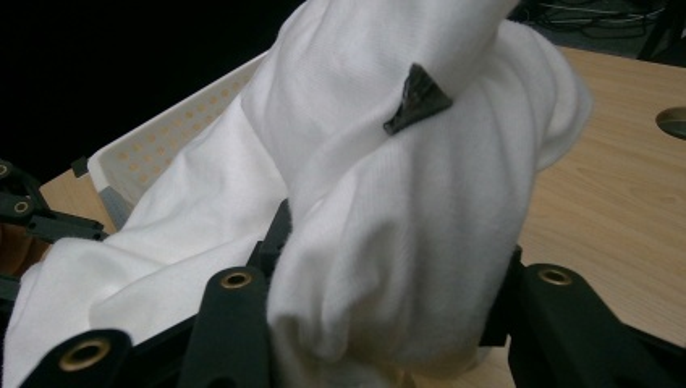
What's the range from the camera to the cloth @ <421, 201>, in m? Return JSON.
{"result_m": 0.062}
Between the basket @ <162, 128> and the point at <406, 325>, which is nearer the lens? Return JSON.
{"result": "point at <406, 325>"}
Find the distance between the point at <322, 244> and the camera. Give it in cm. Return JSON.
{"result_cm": 6.1}
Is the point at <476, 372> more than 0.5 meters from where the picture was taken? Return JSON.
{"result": false}
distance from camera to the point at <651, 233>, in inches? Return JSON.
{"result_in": 9.8}
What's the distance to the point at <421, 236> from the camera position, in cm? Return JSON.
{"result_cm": 6.3}
